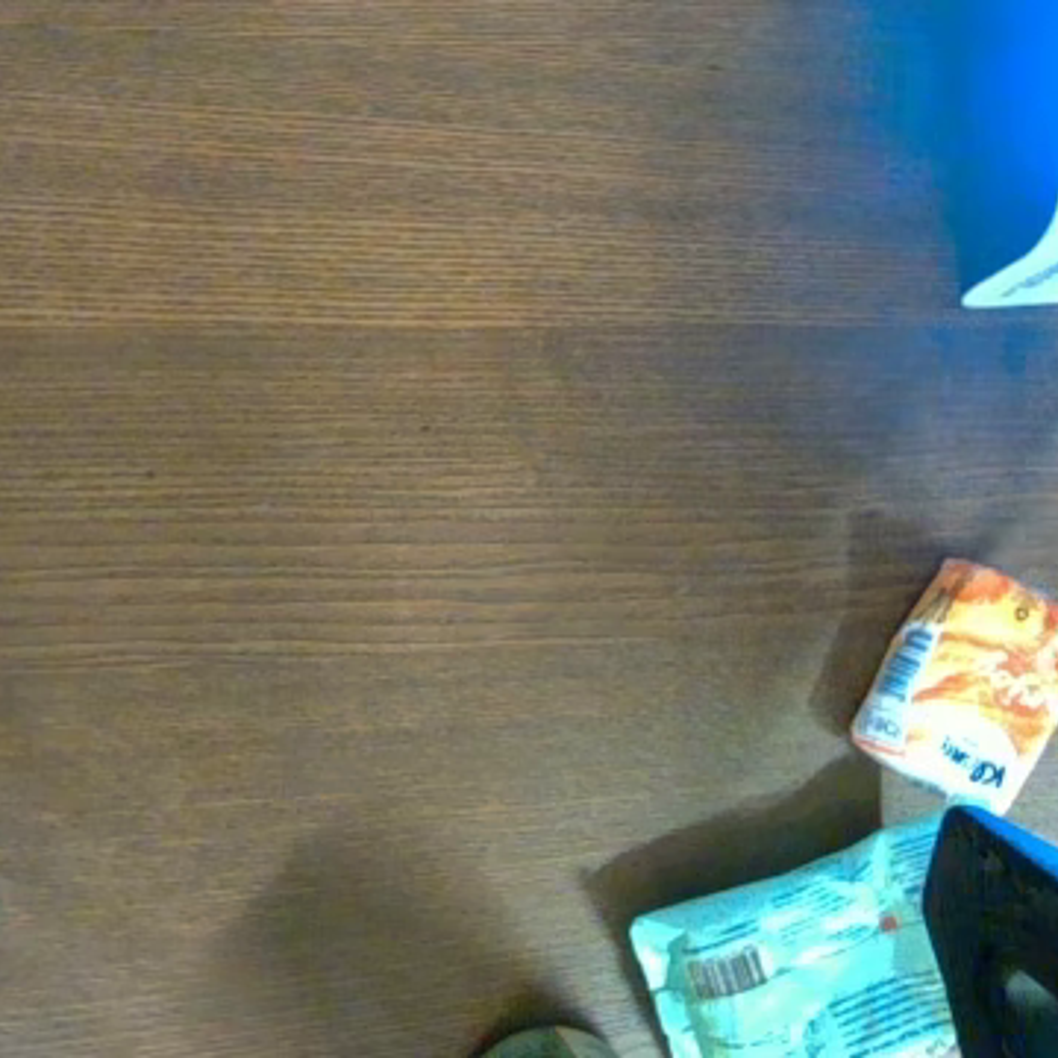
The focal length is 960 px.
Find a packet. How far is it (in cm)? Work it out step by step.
Position in the image: (994, 650)
Edges: (924, 779), (1026, 588)
Apparent size = √((1026 − 924)² + (779 − 588)²) = 217 px
Physical size ≈ 7.4 cm
Depth = focal length × physical size ÷ apparent size = 960 × 7.4 ÷ 217 = 32.7 cm
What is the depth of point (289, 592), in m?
0.30
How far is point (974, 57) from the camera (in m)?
0.32
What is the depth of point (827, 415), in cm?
33.5
